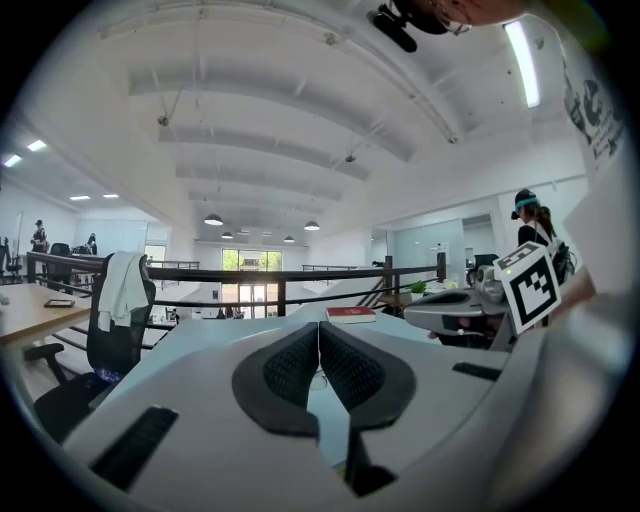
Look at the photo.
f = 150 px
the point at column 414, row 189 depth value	3.36 metres
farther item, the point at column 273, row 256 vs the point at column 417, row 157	the point at column 273, row 256
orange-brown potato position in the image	not visible
